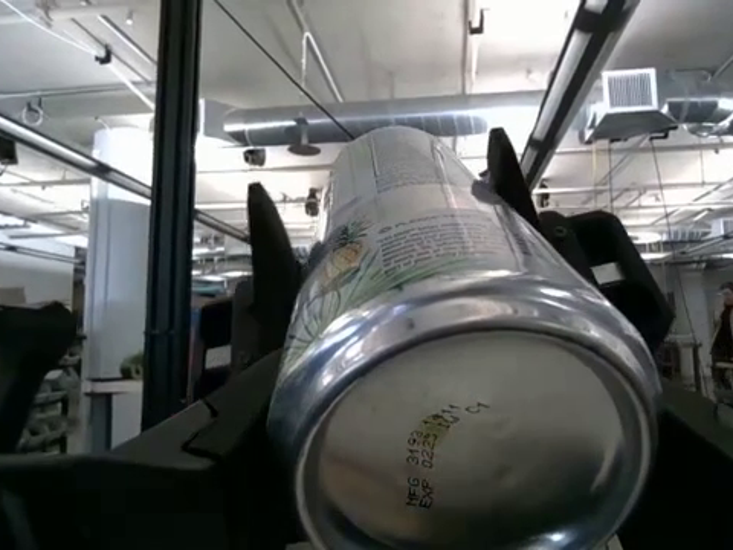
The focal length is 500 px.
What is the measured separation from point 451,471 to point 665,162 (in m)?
4.937

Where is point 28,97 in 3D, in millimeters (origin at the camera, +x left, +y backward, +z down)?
(2212, -3386, -1167)

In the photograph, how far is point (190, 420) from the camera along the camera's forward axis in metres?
0.070

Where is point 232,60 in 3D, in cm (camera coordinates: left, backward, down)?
(79.1, -300.4, -127.9)

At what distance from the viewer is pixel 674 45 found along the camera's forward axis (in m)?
2.782

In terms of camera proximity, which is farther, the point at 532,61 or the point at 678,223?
the point at 678,223

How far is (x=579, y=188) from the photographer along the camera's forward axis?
458.9cm

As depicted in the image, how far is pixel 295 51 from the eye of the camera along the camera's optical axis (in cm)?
294.7

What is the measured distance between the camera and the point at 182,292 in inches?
21.55

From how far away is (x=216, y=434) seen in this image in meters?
0.066

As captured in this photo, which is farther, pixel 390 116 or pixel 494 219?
pixel 390 116

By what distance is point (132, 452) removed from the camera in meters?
0.061

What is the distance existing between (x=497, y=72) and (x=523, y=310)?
132.81 inches

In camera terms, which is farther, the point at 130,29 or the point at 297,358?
the point at 130,29

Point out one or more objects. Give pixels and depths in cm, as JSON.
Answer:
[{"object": "person", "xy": [730, 327], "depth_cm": 429.4}]

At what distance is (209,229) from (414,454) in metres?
5.008

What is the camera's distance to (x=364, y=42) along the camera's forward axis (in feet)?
9.377
